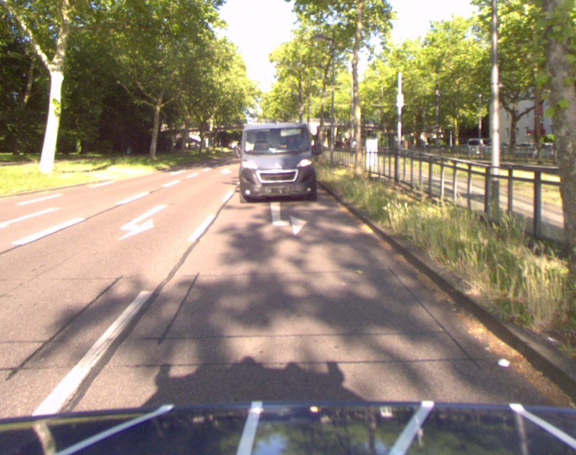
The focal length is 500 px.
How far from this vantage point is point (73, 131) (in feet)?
142

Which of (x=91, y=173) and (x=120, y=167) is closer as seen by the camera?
(x=91, y=173)

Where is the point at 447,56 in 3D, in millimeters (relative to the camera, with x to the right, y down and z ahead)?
(13106, -14264, 41475)

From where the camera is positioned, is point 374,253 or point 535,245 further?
point 374,253

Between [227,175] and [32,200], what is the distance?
38.1 feet

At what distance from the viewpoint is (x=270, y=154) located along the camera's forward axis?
524 inches

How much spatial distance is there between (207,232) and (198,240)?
0.83m

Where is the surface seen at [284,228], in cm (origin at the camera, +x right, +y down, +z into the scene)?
(-15, -2, 1016)

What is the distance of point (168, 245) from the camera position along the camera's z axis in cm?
877

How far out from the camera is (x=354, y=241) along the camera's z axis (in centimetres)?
865

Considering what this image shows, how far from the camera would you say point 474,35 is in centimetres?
4764

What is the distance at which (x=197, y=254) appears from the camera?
315 inches

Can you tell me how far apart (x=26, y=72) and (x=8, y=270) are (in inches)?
1455

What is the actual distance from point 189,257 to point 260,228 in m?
2.60

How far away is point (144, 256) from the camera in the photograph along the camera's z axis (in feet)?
26.3

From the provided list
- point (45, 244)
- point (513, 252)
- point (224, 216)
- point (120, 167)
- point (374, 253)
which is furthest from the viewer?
point (120, 167)

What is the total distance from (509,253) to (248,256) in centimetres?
357

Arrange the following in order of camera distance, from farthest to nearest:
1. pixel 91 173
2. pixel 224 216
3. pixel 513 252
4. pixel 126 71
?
1. pixel 126 71
2. pixel 91 173
3. pixel 224 216
4. pixel 513 252

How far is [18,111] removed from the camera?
36.2 m

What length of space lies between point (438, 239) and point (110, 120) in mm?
51015

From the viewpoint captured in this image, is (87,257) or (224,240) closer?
(87,257)

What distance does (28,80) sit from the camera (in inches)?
1474

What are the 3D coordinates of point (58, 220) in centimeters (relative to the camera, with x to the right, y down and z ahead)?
(-555, -16, 1181)
